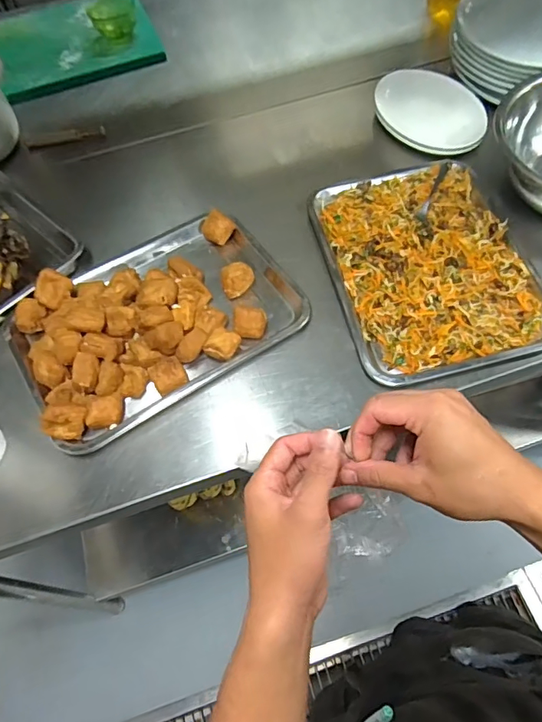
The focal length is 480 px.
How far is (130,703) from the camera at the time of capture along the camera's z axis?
4.129ft

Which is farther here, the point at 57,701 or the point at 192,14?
the point at 192,14

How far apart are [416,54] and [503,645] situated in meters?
1.336

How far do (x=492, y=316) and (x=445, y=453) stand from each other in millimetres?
495

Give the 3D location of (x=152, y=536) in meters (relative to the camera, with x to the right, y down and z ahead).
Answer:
(-0.328, 0.506, 1.334)

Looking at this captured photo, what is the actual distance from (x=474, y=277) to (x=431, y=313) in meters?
0.096

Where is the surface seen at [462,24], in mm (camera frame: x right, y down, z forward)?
(398, -678, 1015)

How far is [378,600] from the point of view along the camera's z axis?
50.57 inches

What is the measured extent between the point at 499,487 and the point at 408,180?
2.441ft

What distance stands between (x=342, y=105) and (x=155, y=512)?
1.114m

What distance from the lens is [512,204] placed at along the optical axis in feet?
2.932

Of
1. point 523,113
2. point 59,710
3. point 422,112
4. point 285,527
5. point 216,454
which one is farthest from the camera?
point 59,710

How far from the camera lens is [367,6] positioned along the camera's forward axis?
4.420 ft

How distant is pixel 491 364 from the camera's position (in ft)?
2.225

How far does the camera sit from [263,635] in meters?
0.284

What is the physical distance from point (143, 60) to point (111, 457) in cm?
108.6

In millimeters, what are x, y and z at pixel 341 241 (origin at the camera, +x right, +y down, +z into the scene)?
(126, -199, 835)

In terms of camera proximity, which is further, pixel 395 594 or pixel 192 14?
pixel 192 14

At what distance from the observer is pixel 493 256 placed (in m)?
0.769

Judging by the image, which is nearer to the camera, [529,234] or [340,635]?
[529,234]

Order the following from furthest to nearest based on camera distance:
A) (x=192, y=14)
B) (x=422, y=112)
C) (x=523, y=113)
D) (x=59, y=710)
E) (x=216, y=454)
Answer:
(x=192, y=14) → (x=59, y=710) → (x=422, y=112) → (x=523, y=113) → (x=216, y=454)

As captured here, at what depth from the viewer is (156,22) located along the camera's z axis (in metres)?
1.430

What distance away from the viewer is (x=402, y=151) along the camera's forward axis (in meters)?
1.023
